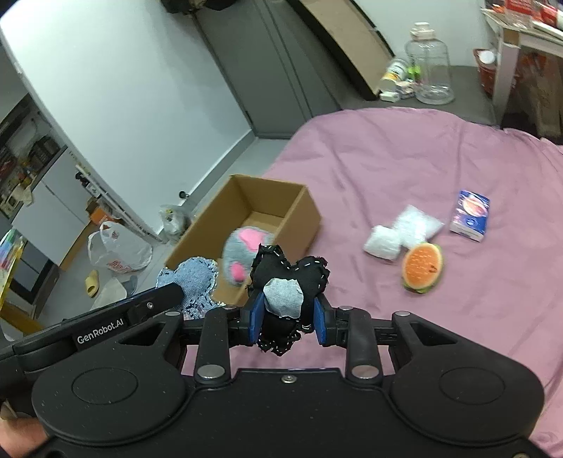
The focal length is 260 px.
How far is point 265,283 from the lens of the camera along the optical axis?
0.14 m

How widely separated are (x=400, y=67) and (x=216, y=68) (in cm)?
107.9

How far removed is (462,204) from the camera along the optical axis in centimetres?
30.9

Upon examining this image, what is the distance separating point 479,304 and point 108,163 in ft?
4.43

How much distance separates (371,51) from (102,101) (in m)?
1.12

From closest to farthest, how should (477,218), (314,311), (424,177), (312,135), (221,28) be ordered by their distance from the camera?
(314,311)
(477,218)
(424,177)
(312,135)
(221,28)

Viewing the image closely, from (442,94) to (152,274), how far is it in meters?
1.40

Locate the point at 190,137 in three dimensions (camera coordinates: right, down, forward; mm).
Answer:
(-536, -516, 1298)

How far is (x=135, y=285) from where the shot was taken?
3.965 ft

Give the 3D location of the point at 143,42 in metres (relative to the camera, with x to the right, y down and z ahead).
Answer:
(-0.710, -0.927, 0.885)

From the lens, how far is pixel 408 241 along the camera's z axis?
0.32m

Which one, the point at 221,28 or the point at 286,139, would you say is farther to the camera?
the point at 286,139

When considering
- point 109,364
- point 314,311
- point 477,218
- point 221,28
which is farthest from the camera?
point 221,28

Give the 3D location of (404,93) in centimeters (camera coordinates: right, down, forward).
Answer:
(32.0, -38.5, 60.5)

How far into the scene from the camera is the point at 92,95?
2.625ft

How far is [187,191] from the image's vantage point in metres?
1.37

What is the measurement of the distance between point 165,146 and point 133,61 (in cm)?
49.6

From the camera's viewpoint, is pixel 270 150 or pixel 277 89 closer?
pixel 277 89

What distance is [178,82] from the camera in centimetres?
112.8

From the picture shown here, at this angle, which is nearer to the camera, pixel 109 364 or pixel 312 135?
pixel 109 364

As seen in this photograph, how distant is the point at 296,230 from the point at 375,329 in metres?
0.27

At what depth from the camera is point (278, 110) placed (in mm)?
1378

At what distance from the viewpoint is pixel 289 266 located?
0.466ft
